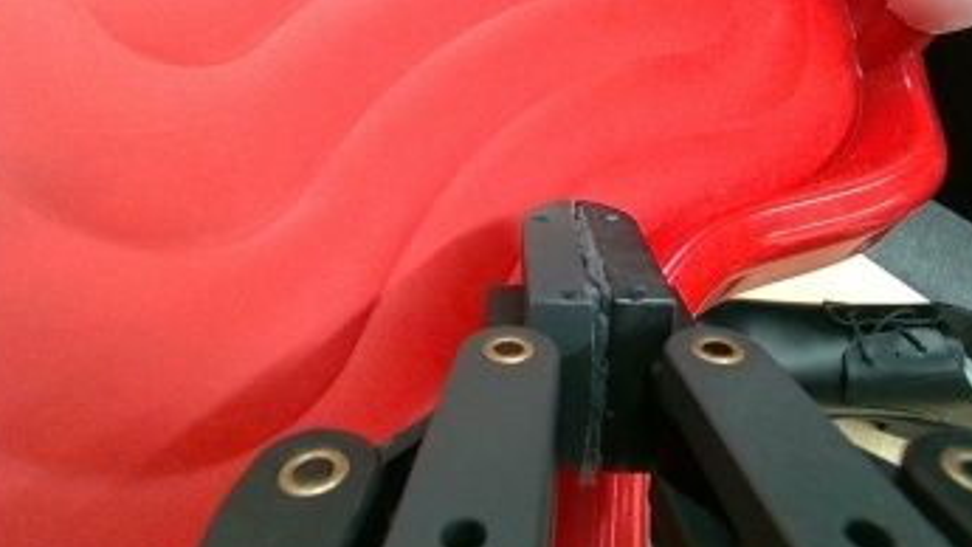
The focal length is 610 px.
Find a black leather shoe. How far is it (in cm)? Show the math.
Position in the image: (914, 365)
Endpoints: (879, 420), (883, 305)
Apparent span = √((883 − 879)² + (420 − 305)²) = 115 px
True span ≈ 8.2 cm
Depth = focal length × true span / apparent span = 610 × 8.2 / 115 = 43.5 cm
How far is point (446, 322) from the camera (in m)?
0.106
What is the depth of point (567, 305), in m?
0.078
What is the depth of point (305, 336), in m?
0.098
